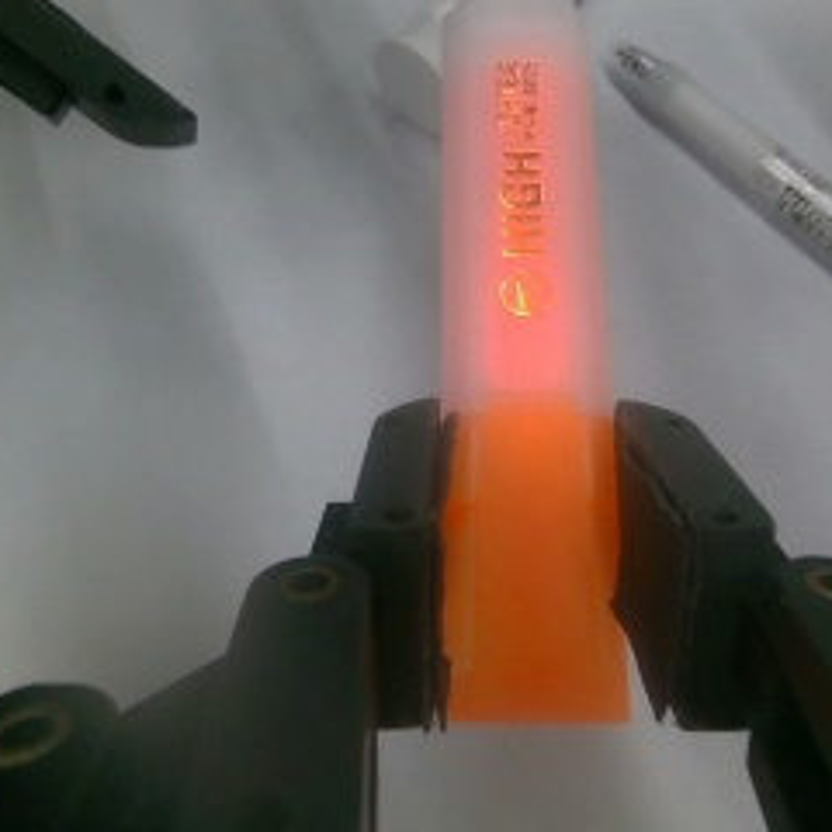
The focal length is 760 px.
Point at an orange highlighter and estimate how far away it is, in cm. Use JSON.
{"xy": [528, 521], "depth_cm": 7.9}
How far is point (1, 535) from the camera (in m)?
0.17
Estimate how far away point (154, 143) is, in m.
0.12
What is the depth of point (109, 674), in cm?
15.7
